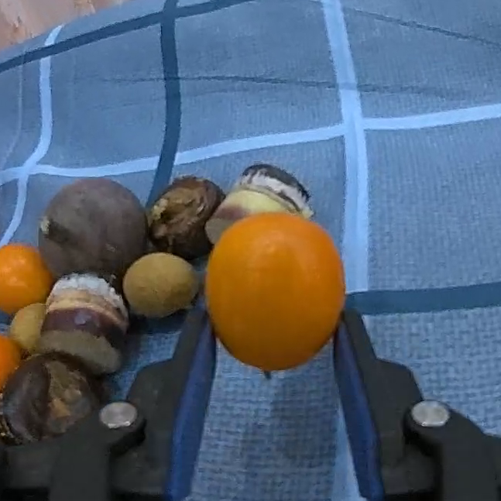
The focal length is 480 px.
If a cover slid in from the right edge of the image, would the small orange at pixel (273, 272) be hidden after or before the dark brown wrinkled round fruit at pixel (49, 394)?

before

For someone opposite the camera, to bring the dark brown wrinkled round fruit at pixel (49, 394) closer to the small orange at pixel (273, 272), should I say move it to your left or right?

left

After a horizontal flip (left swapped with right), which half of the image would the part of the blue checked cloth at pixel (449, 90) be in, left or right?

left

